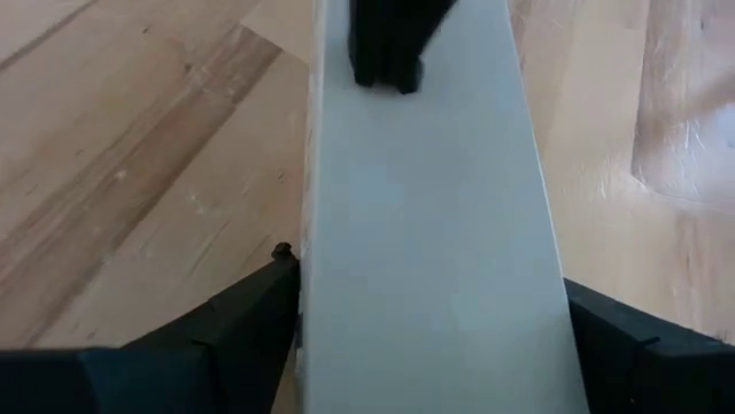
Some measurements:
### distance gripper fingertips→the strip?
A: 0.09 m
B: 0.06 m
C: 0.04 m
C

